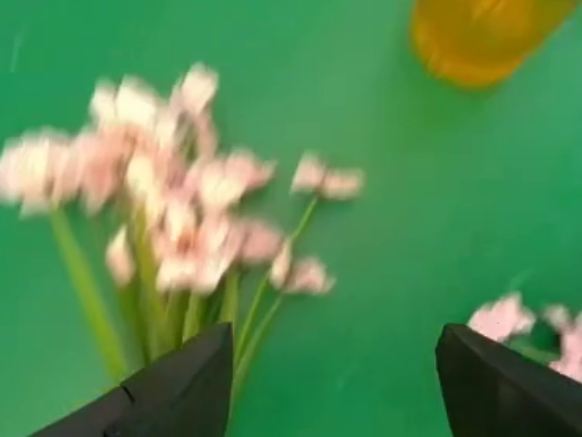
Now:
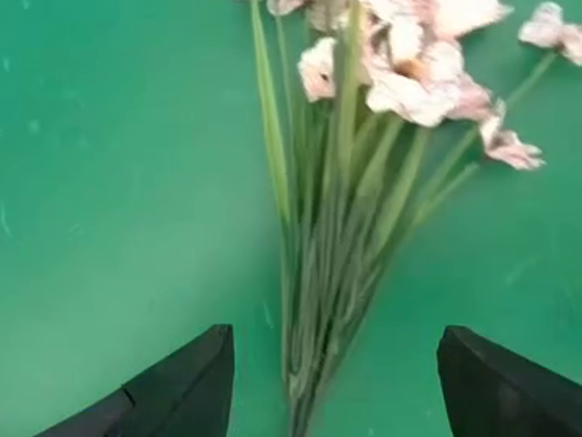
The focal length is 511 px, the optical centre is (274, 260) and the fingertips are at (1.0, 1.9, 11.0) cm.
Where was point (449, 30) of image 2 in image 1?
[214, 206]
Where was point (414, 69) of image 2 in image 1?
[192, 246]
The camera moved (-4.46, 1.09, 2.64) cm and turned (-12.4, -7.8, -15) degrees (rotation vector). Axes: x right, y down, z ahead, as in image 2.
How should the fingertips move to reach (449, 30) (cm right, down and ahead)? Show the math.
In image 1: (214, 206)
Lens distortion: small
Corrected for the turn = (214, 206) rotated by (12.4, 7.8, 15) degrees = (314, 86)
Shift in x = 314 − 449 = -135 px
Pixels from centre = 314 − 274 = 40 px
Depth = (focal length × move right − pixels from centre × move ahead) ÷ shift = (511 × (-4.46) − 40 × 2.64) ÷ (-135) = (-2279.06 − 105.6) ÷ (-135) = -2384.66 ÷ (-135) = 17.7 cm
Right of the camera = (x − centre x) × depth ÷ focal length = (449 − 274) × 17.7 ÷ 511 = 6.1 cm
Down from the camera = (y − centre y) × depth ÷ focal length = (30 − 260) × 17.7 ÷ 511 = -8.0 cm
Offset = (right, down, depth) − fingertips = (6.1, -8.0, 17.7) − (1.0, 1.9, 11.0) = (5.1, -9.9, 6.7) cm
Between the fingers? no
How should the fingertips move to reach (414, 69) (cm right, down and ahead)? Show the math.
In image 1: (192, 246)
Lens distortion: small
Corrected for the turn = (192, 246) rotated by (12.4, 7.8, 15) degrees = (281, 122)
Shift in x = 281 − 414 = -133 px
Pixels from centre = 281 − 274 = 7 px
Depth = (focal length × move right − pixels from centre × move ahead) ÷ shift = (511 × (-4.46) − 7 × 2.64) ÷ (-133) = (-2279.06 − 18.48) ÷ (-133) = -2297.54 ÷ (-133) = 17.3 cm
Right of the camera = (x − centre x) × depth ÷ focal length = (414 − 274) × 17.3 ÷ 511 = 4.7 cm
Down from the camera = (y − centre y) × depth ÷ focal length = (69 − 260) × 17.3 ÷ 511 = -6.5 cm
Offset = (right, down, depth) − fingertips = (4.7, -6.5, 17.3) − (1.0, 1.9, 11.0) = (3.7, -8.4, 6.3) cm
Between the fingers? no
